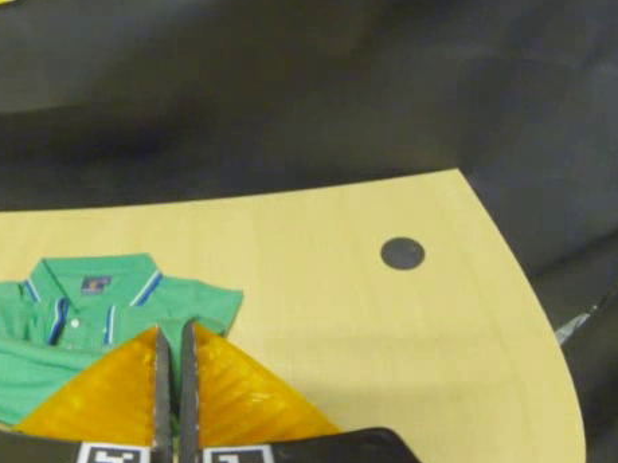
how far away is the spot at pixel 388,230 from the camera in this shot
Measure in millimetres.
Close to 554 millimetres.
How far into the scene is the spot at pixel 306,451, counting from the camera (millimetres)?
Estimated at 79 millimetres.
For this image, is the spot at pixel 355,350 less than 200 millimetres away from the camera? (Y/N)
N
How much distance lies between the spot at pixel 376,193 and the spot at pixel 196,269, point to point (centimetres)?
Around 27.3 centimetres.
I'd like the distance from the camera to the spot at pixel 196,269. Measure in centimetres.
The camera is 50.5 centimetres from the spot at pixel 196,269.
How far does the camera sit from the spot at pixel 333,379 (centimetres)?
It's about 40.7 centimetres away.
